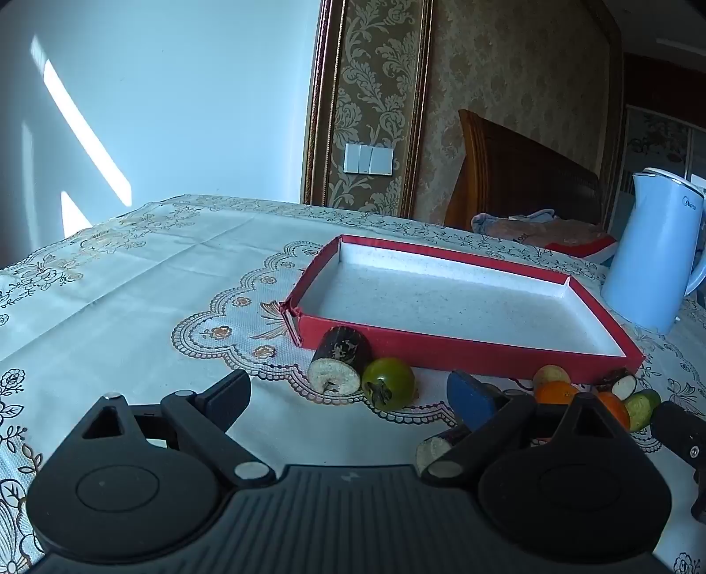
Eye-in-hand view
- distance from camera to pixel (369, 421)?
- About 18.8cm
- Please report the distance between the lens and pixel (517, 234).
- About 102.8cm
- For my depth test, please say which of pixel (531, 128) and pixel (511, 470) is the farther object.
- Pixel (531, 128)
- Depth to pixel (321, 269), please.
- About 32.4cm
